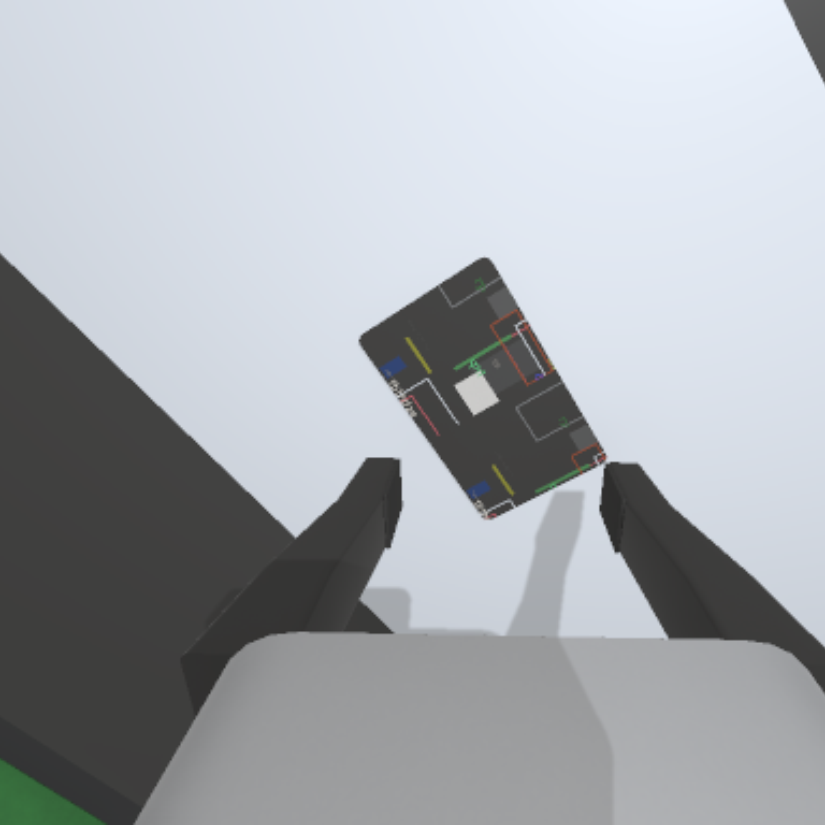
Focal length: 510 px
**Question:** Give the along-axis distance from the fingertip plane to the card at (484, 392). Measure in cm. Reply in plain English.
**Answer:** Moving straight along its axis, the tool tip reaches the level of the card at (484, 392) after 3.4 cm.

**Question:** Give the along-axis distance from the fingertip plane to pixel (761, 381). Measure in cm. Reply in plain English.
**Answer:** Moving straight along its axis, the tool tip reaches the level of pixel (761, 381) after 3.0 cm.

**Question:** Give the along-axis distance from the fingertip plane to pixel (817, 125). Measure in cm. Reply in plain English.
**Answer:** Moving straight along its axis, the tool tip reaches the level of pixel (817, 125) after 3.1 cm.

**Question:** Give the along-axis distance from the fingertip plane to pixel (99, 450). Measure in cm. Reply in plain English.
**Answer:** Moving straight along its axis, the tool tip reaches the level of pixel (99, 450) after 4.3 cm.

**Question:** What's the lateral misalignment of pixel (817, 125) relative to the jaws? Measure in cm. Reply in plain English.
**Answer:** The side offset from the fingertips to pixel (817, 125) works out to 9.1 cm right.

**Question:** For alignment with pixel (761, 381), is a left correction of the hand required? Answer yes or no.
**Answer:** No

